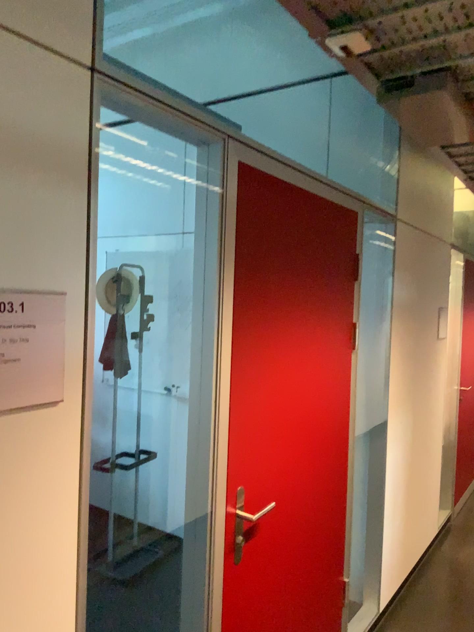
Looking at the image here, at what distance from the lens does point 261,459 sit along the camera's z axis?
1678 millimetres

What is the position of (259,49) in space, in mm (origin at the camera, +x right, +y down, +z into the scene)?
(141, -1582, 3195)

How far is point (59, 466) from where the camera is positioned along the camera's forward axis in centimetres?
103

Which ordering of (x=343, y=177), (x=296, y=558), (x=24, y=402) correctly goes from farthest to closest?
(x=343, y=177), (x=296, y=558), (x=24, y=402)

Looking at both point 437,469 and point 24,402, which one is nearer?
point 24,402

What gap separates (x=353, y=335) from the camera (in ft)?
7.38

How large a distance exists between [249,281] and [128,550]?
257 cm

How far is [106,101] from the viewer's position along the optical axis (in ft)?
3.64

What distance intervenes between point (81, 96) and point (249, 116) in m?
2.36

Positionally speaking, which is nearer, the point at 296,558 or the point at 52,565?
the point at 52,565

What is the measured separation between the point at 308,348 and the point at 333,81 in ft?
5.86

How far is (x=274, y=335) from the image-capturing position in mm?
1702

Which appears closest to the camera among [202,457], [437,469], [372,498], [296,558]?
[202,457]

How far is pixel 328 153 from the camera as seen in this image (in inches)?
116

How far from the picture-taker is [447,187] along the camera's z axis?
3.47m

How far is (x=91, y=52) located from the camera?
1.05 m

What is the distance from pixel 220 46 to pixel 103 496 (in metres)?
3.23

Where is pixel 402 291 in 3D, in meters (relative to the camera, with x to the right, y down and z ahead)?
(0.88, -0.09, 2.77)

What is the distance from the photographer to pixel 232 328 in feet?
4.97

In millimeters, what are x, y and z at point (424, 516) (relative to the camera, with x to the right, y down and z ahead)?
(1282, 1406, 3564)

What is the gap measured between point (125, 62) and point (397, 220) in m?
2.11

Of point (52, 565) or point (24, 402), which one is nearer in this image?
point (24, 402)

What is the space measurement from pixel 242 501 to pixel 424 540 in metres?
2.62
